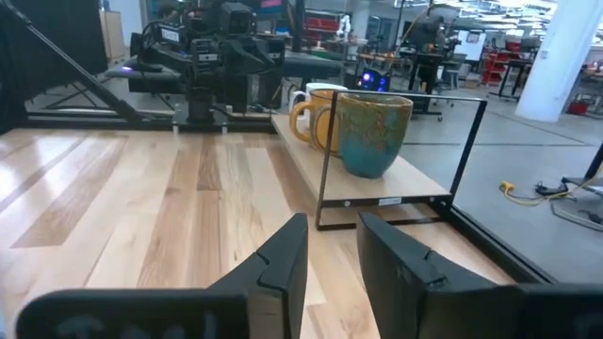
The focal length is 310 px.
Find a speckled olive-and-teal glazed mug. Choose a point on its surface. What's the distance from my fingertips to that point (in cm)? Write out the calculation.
Where the fingertips would meet: pixel (332, 223), depth ≈ 10.9 cm
Speckled olive-and-teal glazed mug: pixel (373, 114), depth ≈ 40.5 cm
Ahead = object depth - fingertip depth = 40.5 - 10.9 = 29.6 cm
Right of the fingertips ≈ 8.4 cm
Down from the fingertips ≈ -9.4 cm
Total distance = √(ahead² + right² + down²) = √(29.6² + 8.4² + (-9.4)²) = 32.2 cm
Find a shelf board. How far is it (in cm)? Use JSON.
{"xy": [402, 183], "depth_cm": 45.9}
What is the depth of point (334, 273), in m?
0.333
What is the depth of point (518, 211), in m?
2.432
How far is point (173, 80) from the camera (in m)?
0.989
